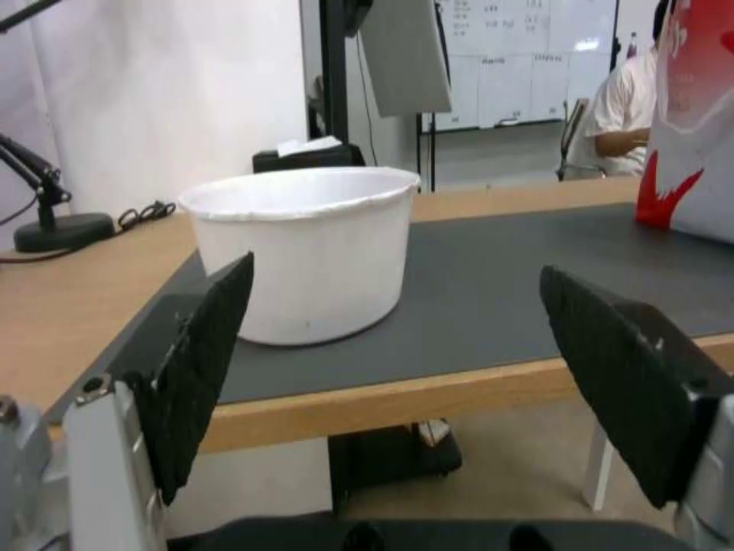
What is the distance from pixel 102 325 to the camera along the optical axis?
383 mm

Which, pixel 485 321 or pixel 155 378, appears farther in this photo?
pixel 485 321

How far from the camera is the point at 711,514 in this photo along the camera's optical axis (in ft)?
0.22

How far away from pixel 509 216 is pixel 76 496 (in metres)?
0.69

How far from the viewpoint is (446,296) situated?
0.40 meters

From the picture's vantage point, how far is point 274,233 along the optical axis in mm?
278

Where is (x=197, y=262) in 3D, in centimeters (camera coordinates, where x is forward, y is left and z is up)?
(53.5, 24.4, 1.3)

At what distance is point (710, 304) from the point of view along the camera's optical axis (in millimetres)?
361

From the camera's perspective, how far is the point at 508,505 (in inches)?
45.67

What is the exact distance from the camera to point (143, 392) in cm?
7.7

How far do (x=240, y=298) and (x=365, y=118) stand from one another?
3.01 meters

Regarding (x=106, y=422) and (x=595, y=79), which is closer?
(x=106, y=422)

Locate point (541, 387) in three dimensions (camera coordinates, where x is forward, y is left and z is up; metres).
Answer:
(0.289, -0.137, -0.067)

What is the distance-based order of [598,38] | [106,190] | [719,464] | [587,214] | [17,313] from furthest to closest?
[598,38]
[106,190]
[587,214]
[17,313]
[719,464]

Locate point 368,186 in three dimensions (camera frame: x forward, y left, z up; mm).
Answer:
(442, -3, 79)

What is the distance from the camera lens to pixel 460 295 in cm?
39.9

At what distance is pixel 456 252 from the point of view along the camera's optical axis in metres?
0.52

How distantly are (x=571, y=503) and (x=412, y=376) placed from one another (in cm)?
117.3

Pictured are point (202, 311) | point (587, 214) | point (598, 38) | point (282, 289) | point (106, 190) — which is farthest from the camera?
point (598, 38)

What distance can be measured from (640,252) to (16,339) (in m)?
0.72

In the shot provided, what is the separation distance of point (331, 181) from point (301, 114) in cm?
44.0

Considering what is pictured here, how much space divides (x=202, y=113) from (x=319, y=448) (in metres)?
0.71

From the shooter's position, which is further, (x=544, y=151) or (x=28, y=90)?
(x=544, y=151)
